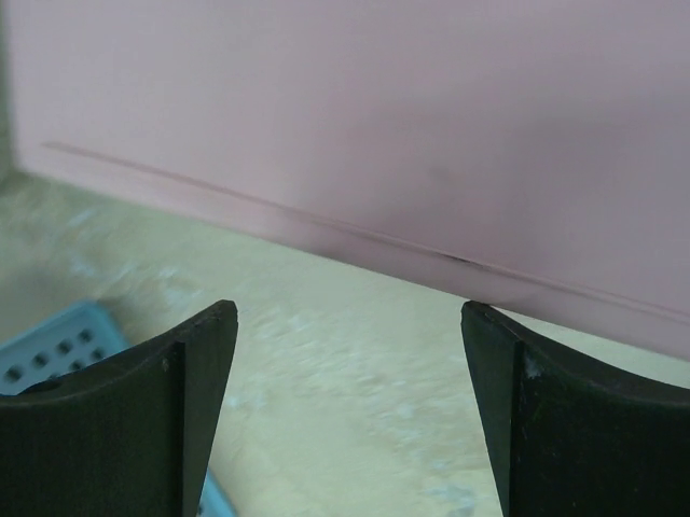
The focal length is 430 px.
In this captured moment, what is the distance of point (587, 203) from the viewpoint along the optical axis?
0.121m

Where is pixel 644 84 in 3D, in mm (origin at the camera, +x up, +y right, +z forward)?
(50, 82, 117)

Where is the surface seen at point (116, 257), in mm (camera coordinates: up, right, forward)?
(4, -153, 274)

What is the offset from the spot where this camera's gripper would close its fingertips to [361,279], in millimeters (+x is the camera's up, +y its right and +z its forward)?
(7, 6, 83)

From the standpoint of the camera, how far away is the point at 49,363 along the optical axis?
0.256 m

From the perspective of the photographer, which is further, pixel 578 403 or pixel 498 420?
pixel 498 420

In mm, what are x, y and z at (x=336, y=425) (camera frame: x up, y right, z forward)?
(-102, -10, 267)

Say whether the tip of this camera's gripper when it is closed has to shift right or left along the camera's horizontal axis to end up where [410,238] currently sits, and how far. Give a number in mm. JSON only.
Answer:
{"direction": "right", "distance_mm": 19}

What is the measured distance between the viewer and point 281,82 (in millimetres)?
133

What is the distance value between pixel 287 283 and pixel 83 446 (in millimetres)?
181

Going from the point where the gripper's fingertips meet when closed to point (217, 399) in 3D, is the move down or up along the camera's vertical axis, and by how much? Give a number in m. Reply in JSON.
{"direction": "down", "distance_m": 0.025}

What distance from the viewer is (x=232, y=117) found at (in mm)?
138

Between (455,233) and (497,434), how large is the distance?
5.8cm

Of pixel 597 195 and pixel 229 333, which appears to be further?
pixel 229 333

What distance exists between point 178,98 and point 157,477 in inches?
4.51

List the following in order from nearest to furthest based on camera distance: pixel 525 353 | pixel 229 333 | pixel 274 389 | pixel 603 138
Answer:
1. pixel 525 353
2. pixel 603 138
3. pixel 229 333
4. pixel 274 389

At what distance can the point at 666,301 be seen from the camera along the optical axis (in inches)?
4.77

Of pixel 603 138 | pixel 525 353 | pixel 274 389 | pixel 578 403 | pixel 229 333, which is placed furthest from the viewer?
pixel 274 389

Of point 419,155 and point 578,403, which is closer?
point 578,403

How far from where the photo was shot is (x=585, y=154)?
4.73 inches

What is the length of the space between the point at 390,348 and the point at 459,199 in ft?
0.437

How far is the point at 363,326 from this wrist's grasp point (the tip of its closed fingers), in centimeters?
9.4

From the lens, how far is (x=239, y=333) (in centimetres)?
26.6

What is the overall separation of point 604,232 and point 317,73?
98 mm

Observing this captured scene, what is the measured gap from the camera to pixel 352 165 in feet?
0.431

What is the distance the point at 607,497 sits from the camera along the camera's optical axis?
6.9 cm

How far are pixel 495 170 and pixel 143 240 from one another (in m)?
0.222
